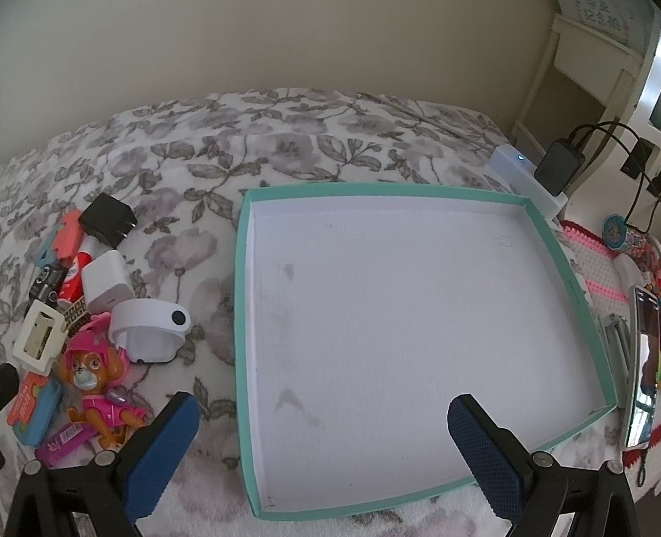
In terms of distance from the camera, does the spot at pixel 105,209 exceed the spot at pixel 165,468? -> yes
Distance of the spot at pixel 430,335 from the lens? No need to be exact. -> around 197 mm
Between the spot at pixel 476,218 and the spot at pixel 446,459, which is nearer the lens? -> the spot at pixel 446,459
